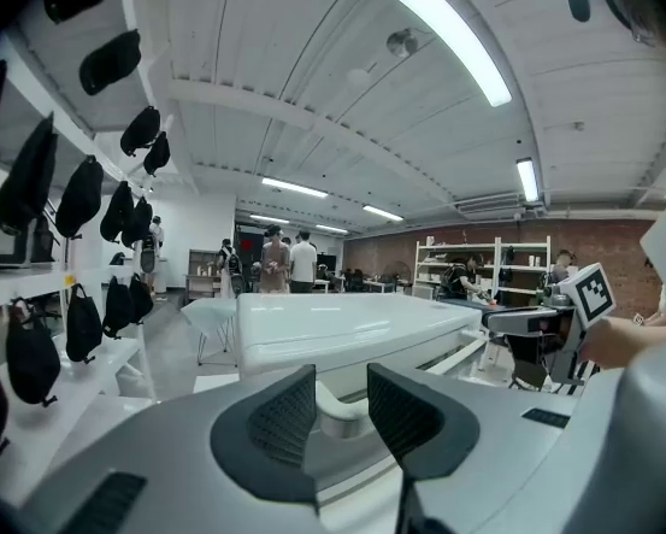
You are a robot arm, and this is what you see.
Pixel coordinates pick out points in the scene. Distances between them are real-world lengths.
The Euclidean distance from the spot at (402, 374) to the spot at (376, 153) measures 2.85 metres.
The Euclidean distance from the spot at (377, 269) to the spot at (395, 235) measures 1.09 metres.
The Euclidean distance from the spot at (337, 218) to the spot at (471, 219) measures 3.52 metres.
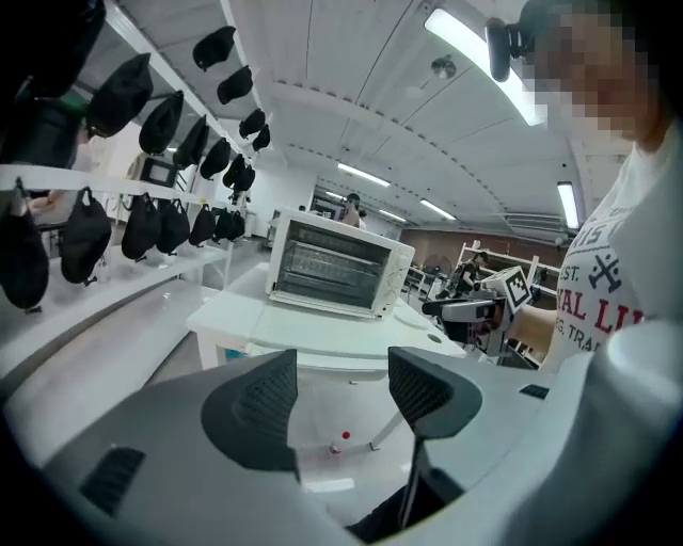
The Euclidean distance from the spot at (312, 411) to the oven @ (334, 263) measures 0.91 metres.
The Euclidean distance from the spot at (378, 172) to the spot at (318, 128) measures 1.77 metres.
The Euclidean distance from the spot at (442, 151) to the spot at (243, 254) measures 4.50 metres.
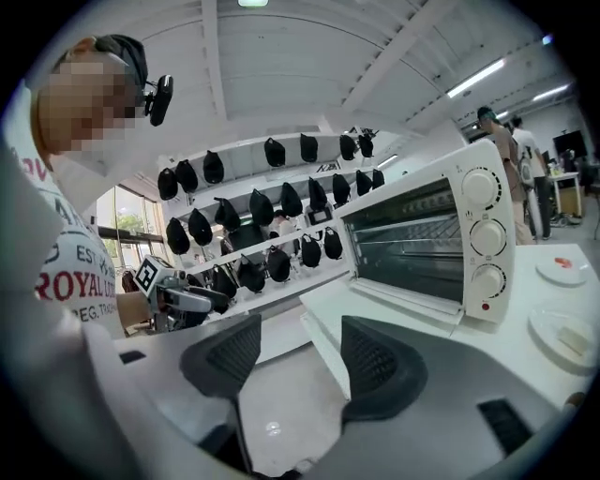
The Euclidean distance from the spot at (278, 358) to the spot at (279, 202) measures 1.60 metres.
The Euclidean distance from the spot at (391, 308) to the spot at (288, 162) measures 1.69 metres.
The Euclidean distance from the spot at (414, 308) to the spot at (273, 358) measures 1.36 metres.
